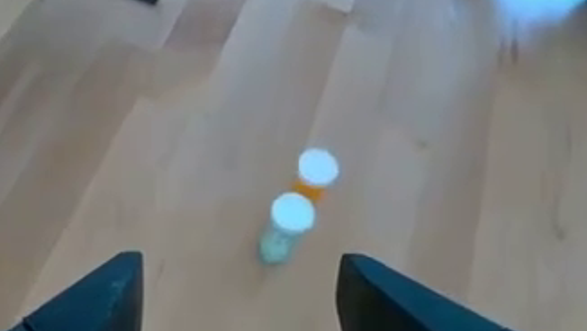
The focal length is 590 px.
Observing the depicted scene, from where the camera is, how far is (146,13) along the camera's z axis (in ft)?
1.682

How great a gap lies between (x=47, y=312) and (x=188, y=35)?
18.10 inches

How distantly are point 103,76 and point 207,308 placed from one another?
0.212 meters

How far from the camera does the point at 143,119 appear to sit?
453 mm

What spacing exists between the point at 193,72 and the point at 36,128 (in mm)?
138

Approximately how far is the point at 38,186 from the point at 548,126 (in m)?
0.430

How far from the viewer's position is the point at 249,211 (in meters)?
0.434

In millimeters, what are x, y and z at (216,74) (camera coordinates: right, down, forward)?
(-66, -77, 494)

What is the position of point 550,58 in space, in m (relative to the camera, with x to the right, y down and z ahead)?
(0.234, -0.099, 0.597)

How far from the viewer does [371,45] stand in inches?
21.77

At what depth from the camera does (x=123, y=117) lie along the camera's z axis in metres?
0.450

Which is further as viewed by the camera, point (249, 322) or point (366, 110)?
point (366, 110)

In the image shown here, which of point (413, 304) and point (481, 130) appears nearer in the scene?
point (413, 304)

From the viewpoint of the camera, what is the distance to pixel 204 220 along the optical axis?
0.421 meters

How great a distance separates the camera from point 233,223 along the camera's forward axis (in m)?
0.425

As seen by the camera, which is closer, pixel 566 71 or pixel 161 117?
pixel 161 117

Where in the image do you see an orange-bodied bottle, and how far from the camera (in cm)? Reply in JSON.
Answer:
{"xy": [314, 173], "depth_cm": 39.3}

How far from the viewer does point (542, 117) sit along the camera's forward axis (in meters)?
0.553
